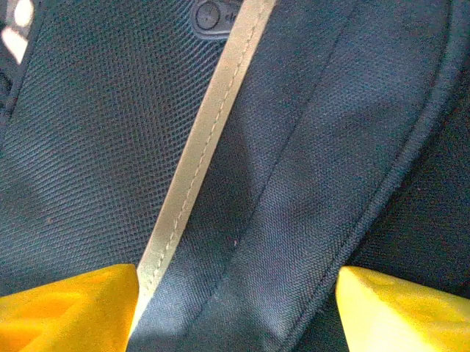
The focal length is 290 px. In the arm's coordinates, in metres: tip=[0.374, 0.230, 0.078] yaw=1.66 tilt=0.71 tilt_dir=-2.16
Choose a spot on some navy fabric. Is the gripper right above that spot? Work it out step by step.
Navy fabric: at (294, 147)
Going straight down, the gripper lands at: (246, 273)
Gap right in the picture ≈ 0.015 m
Gap up in the picture ≈ 0.043 m
Picture right, in the arm's axes = (cos(yaw), sin(yaw)) = (cos(1.66), sin(1.66)) = (-0.089, 0.996)
Picture up, in the arm's axes = (-sin(yaw), cos(yaw)) = (-0.996, -0.089)
Move = gap right × picture right + gap up × picture up = 0.015 × (-0.089, 0.996) + 0.043 × (-0.996, -0.089) = (-0.044, 0.011) m
Target = tip + move = (0.374, 0.230) + (-0.044, 0.011) = (0.330, 0.241) m
Length of the move = √((-0.044)² + 0.011²) = 0.045 m
Lined up (within 0.02 m)? 0.045 ≥ 0.02, so no
